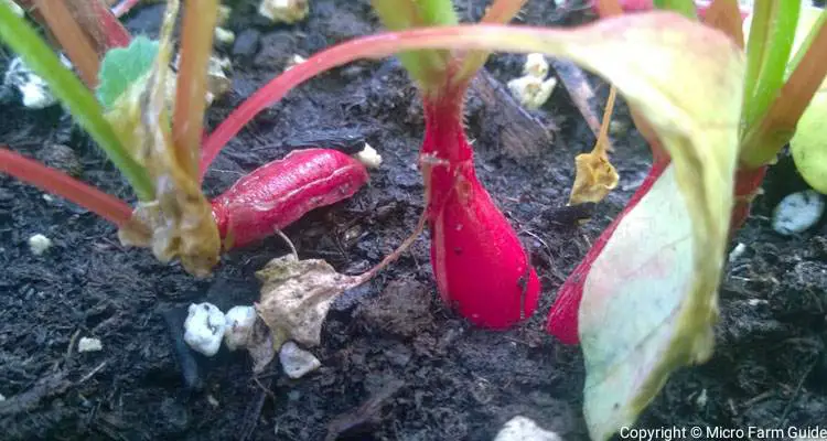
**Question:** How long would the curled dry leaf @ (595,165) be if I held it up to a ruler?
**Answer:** 20 millimeters

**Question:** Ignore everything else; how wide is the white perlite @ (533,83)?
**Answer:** 9 millimeters

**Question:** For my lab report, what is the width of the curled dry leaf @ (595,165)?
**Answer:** 7 millimeters

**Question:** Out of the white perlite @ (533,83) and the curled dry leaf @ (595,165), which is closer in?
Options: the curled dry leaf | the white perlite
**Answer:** the curled dry leaf

